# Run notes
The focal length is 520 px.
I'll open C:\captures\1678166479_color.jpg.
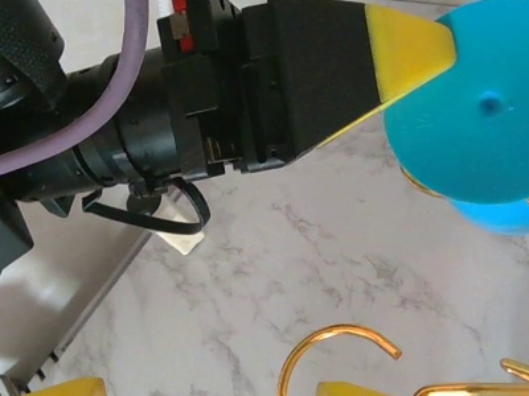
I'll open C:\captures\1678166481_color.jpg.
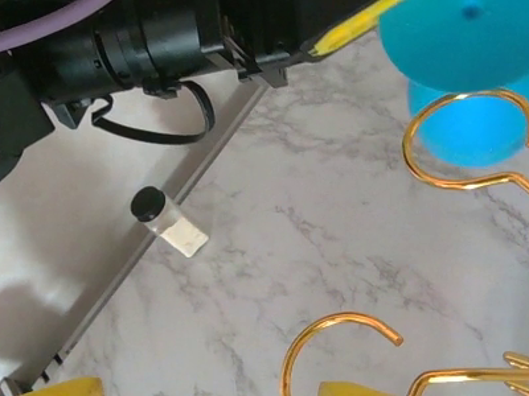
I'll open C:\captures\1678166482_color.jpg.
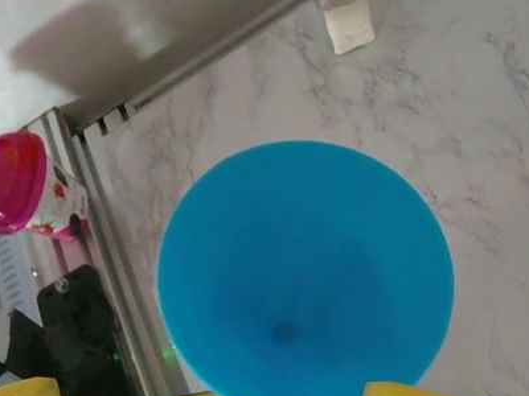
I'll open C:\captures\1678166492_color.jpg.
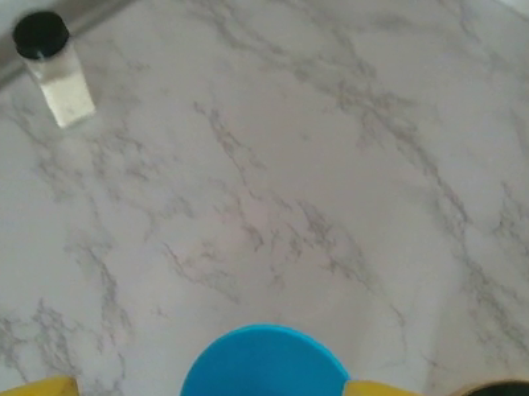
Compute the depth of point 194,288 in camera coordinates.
16.6 inches.
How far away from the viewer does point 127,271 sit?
16.6 inches.
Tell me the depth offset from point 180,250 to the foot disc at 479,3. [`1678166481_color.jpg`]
-16.5 inches.
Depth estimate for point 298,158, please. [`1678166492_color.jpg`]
19.1 inches.
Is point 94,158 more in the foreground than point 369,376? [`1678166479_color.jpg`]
Yes.
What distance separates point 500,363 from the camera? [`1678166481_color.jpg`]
17.6 inches.
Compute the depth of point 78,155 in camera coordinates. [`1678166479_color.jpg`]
8.6 inches.
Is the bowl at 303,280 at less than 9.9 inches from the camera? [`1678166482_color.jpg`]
Yes.
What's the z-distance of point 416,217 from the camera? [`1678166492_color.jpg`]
18.5 inches.
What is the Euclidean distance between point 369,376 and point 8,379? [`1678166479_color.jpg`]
20.7 inches.
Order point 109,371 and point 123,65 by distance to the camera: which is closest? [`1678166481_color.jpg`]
Point 123,65.
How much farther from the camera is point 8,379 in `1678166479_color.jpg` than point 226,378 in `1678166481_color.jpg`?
6.2 inches.
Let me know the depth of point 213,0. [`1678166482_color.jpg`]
23.3 inches.
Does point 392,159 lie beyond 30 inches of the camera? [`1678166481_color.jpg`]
No.
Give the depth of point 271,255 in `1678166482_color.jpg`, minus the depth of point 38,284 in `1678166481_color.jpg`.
-21.6 inches.
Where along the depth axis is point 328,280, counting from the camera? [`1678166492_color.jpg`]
17.2 inches.
